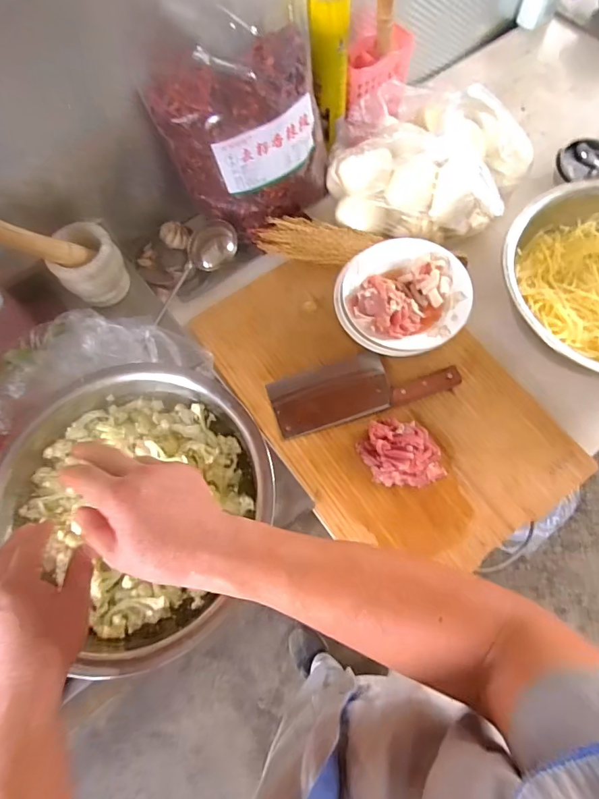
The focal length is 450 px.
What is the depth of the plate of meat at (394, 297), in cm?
71.8
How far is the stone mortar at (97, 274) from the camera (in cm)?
72.7
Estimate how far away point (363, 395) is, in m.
0.70
